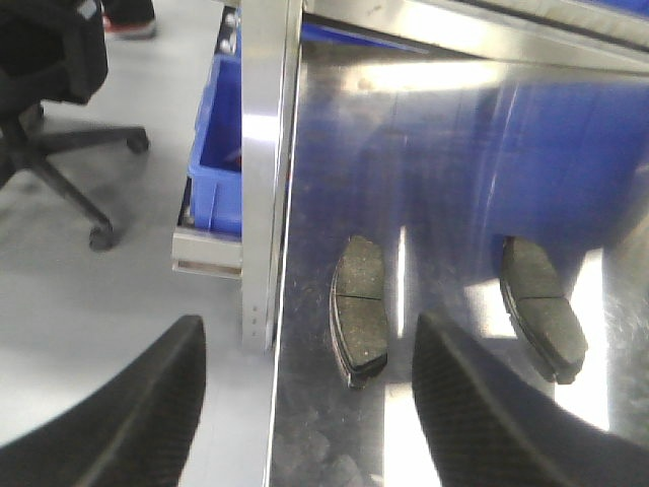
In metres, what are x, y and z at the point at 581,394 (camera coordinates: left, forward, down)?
(-0.165, 0.312, 0.107)

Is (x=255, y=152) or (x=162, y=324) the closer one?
(x=255, y=152)

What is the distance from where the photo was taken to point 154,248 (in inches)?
52.11

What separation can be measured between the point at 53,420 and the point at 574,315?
338 millimetres

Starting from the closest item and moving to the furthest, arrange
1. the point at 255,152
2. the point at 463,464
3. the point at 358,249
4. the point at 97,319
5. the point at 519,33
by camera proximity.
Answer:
1. the point at 463,464
2. the point at 358,249
3. the point at 519,33
4. the point at 255,152
5. the point at 97,319

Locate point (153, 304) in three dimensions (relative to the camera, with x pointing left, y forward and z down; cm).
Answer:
(39.0, 121.6, 20.4)

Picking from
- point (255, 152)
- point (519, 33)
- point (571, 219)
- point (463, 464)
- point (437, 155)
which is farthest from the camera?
point (255, 152)

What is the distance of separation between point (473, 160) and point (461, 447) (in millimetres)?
394

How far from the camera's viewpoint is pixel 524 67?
572 millimetres

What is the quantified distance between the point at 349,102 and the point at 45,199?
118.6 centimetres

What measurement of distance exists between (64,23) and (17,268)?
62.4 centimetres

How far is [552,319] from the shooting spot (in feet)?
1.094

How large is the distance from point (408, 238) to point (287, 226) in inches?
3.61

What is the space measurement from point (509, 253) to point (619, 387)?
10.9 centimetres

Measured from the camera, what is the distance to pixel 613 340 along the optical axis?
1.116 feet

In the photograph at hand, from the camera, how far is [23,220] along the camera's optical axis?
4.362 ft

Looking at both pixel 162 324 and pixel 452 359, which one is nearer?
pixel 452 359

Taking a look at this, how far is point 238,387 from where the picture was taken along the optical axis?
1.105 metres

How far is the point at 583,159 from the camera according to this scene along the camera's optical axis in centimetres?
46.9

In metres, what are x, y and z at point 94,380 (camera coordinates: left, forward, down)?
(0.474, 1.084, 0.345)

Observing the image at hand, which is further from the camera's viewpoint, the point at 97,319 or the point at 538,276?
the point at 97,319

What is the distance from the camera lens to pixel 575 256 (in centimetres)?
38.7

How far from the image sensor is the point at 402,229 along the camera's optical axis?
38.4cm
